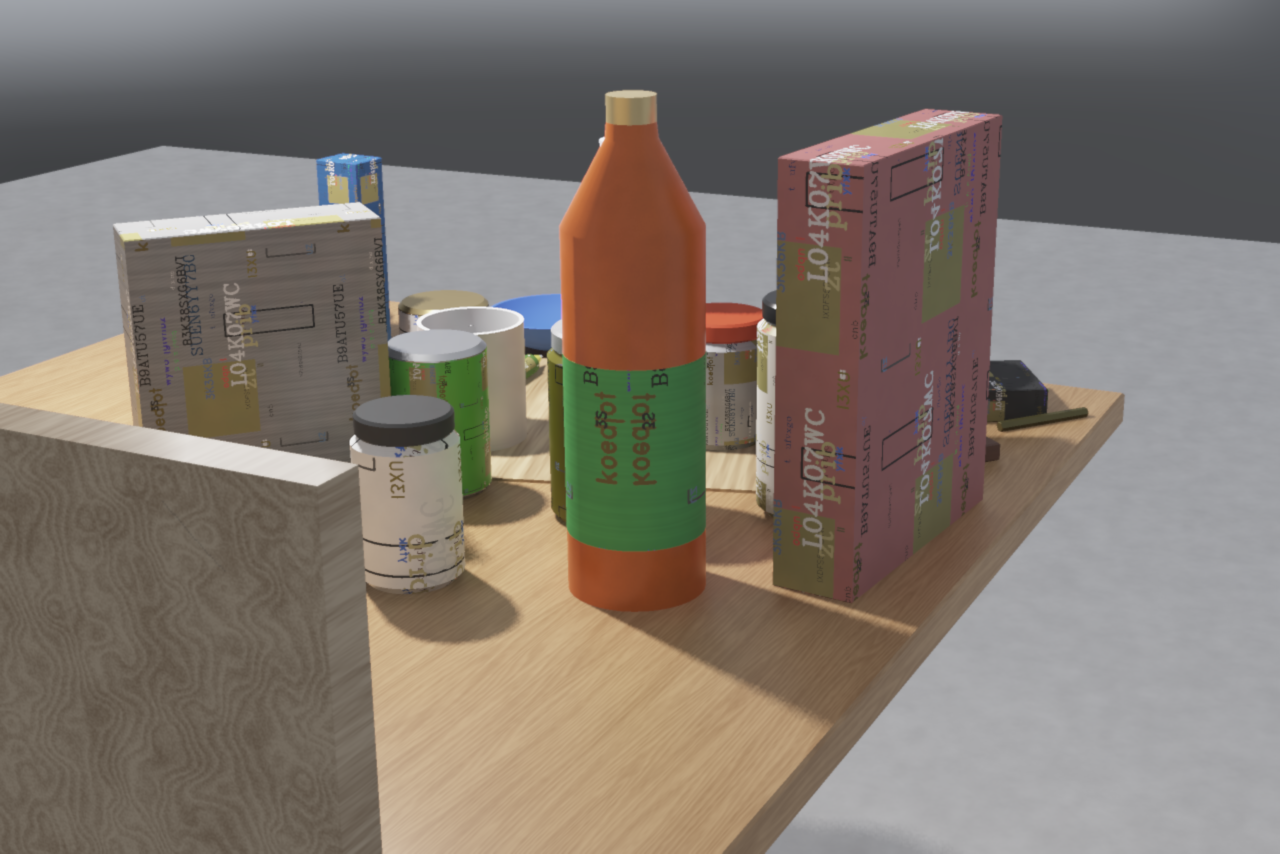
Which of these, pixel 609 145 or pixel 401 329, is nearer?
pixel 609 145

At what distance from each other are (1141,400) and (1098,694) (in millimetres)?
1522

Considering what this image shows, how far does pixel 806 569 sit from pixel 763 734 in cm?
19.2

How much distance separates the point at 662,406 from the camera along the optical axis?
1.103m

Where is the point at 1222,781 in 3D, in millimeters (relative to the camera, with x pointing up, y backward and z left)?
(-486, -2542, -799)

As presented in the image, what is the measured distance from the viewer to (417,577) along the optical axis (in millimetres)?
1162

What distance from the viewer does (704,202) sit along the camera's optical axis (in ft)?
20.818

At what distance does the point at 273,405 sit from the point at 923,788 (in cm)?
151.6

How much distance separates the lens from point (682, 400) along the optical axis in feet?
3.642

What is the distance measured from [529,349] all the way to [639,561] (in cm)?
60.1

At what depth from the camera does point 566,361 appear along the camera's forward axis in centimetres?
112.0

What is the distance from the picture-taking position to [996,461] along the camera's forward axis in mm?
1398

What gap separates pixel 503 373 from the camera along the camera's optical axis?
141.2cm

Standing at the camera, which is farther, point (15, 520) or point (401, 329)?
point (401, 329)

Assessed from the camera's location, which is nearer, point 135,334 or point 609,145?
point 609,145

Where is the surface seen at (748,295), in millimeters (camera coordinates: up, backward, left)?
(363, -5120, -300)

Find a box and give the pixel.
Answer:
(256, 325)

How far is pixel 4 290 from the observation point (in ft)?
17.278
